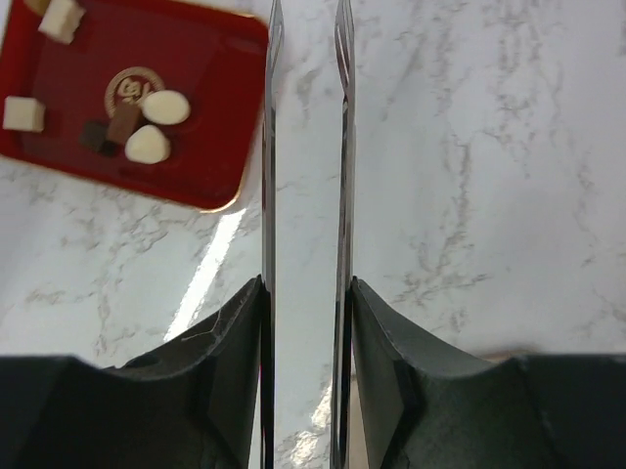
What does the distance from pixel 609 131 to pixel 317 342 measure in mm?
297

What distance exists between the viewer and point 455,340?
0.320m

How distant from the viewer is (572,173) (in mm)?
310

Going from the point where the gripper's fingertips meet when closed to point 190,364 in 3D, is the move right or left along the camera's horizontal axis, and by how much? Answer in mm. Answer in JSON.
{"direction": "left", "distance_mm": 20}

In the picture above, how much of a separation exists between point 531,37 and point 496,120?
0.074 m

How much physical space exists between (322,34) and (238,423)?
1.050 feet

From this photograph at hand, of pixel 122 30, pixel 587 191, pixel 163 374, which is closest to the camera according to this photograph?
pixel 163 374

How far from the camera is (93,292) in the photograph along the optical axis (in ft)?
1.134

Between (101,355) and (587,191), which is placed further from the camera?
(101,355)

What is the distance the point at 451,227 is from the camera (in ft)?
1.046

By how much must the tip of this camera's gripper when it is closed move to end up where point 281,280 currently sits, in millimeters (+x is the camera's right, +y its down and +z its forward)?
(-24, 19, 182)

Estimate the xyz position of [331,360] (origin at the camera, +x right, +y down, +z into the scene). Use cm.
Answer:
(1.7, 10.7, 32.8)

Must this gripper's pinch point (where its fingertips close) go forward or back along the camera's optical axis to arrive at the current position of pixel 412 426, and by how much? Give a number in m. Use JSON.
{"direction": "back", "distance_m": 0.087}

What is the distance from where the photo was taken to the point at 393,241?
32.3 centimetres

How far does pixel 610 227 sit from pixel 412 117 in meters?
0.185

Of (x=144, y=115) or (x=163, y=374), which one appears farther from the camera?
(x=144, y=115)

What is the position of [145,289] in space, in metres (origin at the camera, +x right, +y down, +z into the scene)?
(-0.149, 0.049, 0.342)

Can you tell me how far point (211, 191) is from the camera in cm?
33.4

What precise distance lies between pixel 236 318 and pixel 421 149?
262 millimetres

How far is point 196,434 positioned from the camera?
6.1cm

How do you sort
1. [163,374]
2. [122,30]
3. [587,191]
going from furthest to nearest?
[122,30], [587,191], [163,374]

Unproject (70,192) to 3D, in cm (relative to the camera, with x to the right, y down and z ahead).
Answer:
(-22.0, -3.9, 34.6)

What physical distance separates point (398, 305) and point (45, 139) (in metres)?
0.350

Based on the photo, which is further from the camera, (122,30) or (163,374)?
(122,30)

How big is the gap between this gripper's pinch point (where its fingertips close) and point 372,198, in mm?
190

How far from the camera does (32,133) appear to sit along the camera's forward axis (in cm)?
34.7

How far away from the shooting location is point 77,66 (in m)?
0.342
